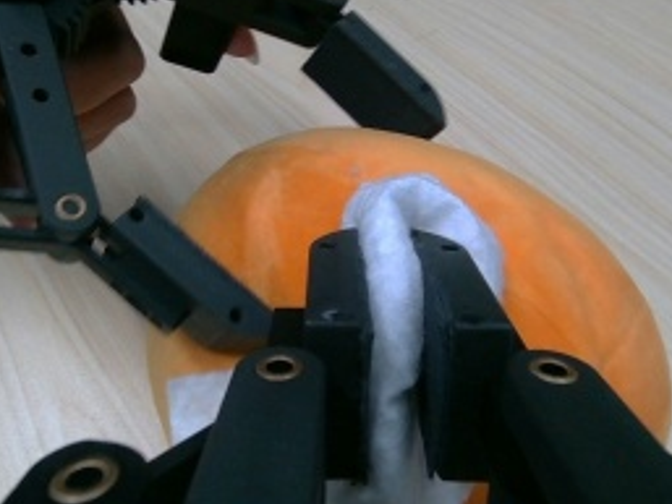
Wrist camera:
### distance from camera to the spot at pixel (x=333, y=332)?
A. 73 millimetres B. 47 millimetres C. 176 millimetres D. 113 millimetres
A.

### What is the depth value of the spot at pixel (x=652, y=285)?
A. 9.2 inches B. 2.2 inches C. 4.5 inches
A.

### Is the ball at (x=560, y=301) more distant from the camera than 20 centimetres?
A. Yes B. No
B.

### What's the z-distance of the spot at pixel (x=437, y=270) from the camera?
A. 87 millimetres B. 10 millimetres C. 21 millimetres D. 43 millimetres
A.

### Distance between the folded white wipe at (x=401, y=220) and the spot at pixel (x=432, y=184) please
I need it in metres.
0.017 metres

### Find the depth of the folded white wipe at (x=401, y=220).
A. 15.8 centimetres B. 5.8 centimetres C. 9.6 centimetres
C.

